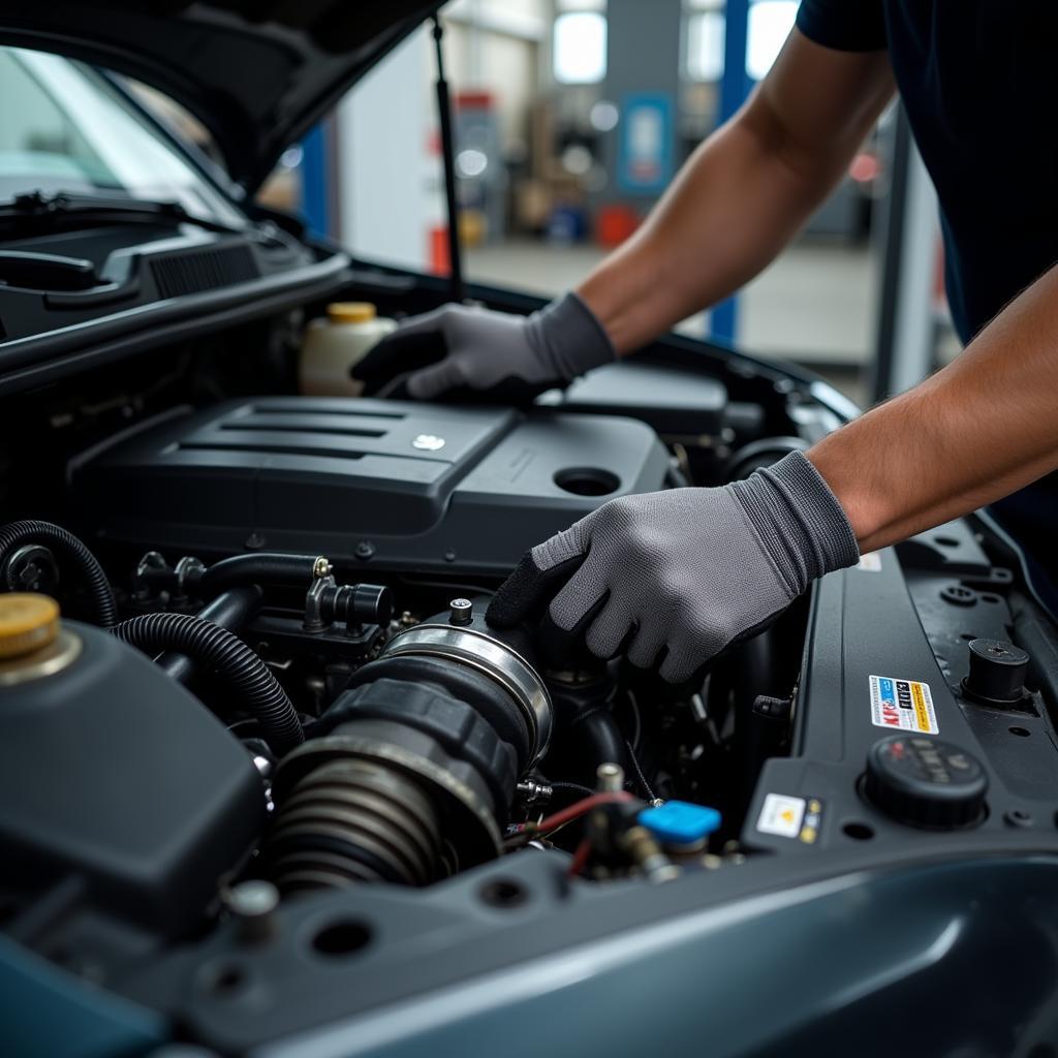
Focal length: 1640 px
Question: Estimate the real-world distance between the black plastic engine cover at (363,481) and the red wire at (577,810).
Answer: About 38.4 centimetres.

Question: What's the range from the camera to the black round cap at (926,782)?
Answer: About 89.6 centimetres.

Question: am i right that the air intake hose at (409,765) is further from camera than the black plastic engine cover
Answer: No.

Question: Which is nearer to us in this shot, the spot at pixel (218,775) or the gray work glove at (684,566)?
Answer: The spot at pixel (218,775).

